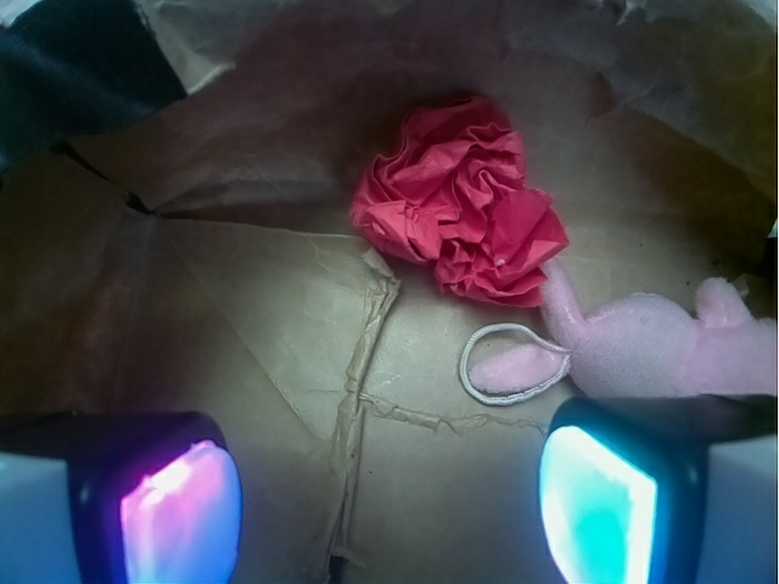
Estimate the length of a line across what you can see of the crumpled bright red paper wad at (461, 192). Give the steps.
Actual size ≈ 5.2 cm
Opposite edges: (396, 151), (557, 252)
Apparent size = √((557 - 396)² + (252 - 151)²) = 190 px
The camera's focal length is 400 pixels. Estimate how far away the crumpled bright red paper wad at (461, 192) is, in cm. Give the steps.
Distance from the camera = focal length · actual size / apparent size = 400 · 5.2 / 190 = 10.9 cm
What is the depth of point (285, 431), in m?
0.133
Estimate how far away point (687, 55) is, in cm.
9.2
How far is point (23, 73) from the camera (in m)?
0.049
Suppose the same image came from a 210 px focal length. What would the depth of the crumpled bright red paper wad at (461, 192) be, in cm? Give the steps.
Distance from the camera = focal length · actual size / apparent size = 210 · 5.2 / 190 = 5.7 cm
